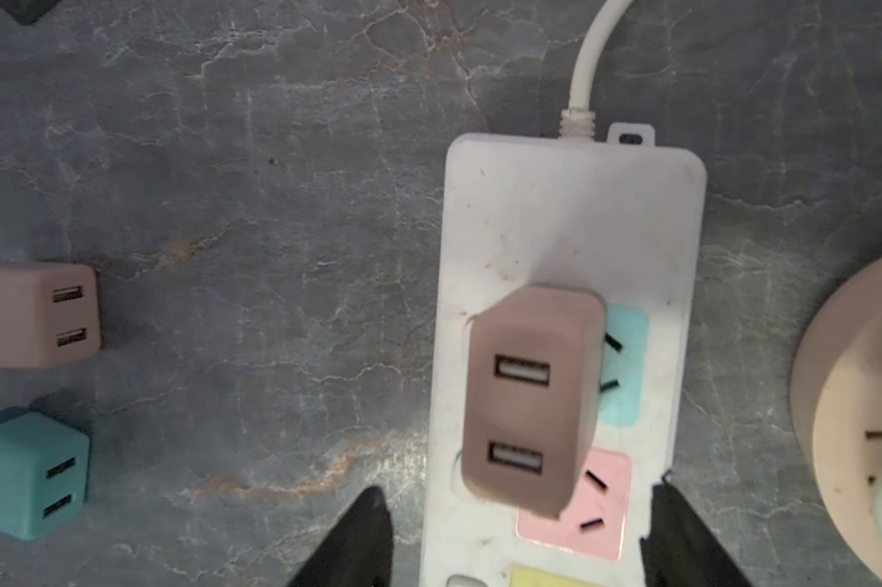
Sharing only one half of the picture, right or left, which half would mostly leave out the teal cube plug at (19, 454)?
right
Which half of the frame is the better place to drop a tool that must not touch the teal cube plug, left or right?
right
